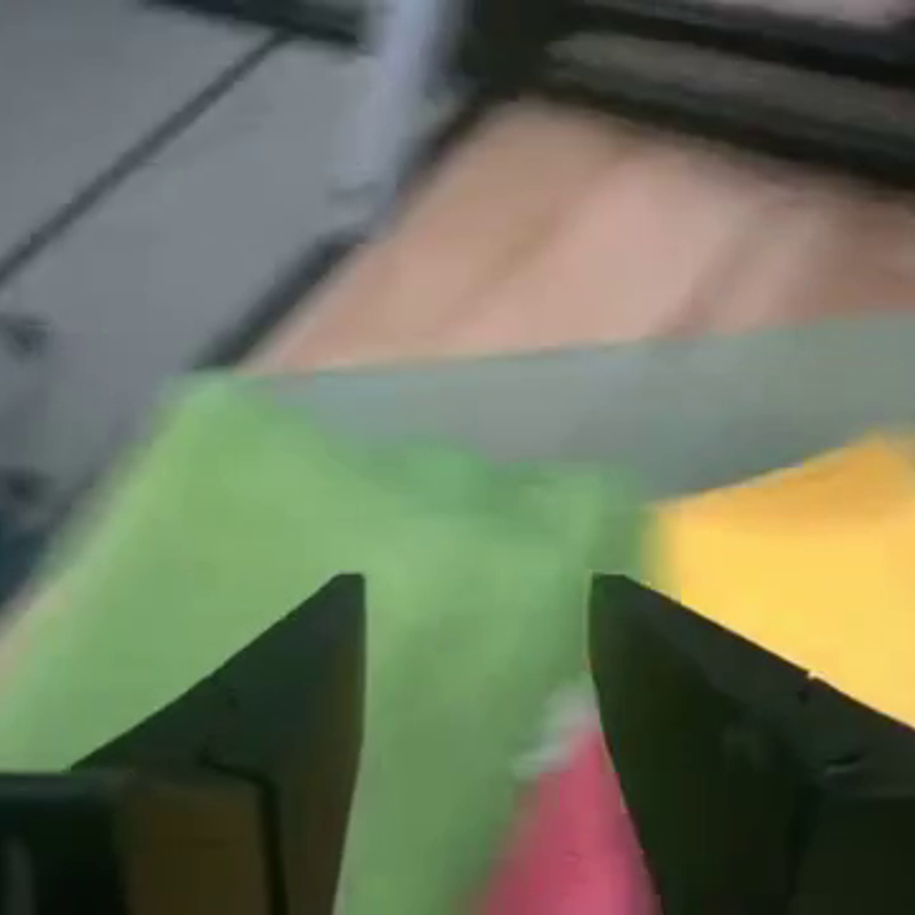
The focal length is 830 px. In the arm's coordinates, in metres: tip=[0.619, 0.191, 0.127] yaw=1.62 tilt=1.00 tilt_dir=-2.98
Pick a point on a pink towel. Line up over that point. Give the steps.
Pink towel: pixel (562, 840)
Going straight down, the gripper lands at: (521, 816)
Gap right in the image ≈ 0.010 m
Gap up in the image ≈ -0.006 m
Image right, in the arm's axes = (cos(yaw), sin(yaw)) = (cos(1.62), sin(1.62)) = (-0.049, 0.999)
Image up, in the arm's axes = (-sin(yaw), cos(yaw)) = (-0.999, -0.049)
Move = gap right · image right + gap up · image up = 0.010 · (-0.049, 0.999) + (-0.006) · (-0.999, -0.049) = (0.006, 0.010) m
Target = tip + move = (0.619, 0.191) + (0.006, 0.010) = (0.625, 0.201) m
Length of the move = √(0.006² + 0.010²) = 0.012 m
Lined up already (within 0.02 m)? 0.012 < 0.02, so yes
